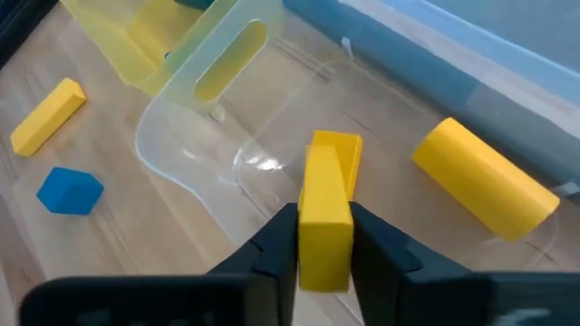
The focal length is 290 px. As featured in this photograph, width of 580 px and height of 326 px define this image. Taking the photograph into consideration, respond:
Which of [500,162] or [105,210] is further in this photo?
[105,210]

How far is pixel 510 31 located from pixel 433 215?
0.396ft

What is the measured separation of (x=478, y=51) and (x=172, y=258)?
0.255 metres

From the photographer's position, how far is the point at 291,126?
0.716 ft

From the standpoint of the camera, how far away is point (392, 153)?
188mm

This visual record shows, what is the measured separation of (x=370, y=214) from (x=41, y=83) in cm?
43.8

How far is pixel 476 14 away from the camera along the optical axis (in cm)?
18.3

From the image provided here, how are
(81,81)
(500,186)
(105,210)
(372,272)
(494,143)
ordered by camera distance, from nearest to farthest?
(372,272), (500,186), (494,143), (105,210), (81,81)

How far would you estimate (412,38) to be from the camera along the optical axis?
181 millimetres

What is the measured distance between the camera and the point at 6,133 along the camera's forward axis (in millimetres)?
349

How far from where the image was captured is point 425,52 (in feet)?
0.571

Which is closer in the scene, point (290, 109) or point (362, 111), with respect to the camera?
point (362, 111)

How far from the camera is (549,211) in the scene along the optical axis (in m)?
0.126

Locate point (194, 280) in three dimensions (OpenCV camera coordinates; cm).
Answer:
(-1.2, 1.4, 3.6)

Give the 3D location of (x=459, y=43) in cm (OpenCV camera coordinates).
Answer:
(9.9, -7.2, 17.6)

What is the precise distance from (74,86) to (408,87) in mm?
331

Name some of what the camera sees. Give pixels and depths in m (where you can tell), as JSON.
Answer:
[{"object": "clear bin", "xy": [181, 158]}, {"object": "yellow bar", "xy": [323, 213], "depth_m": 0.089}]

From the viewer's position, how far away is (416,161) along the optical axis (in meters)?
0.164
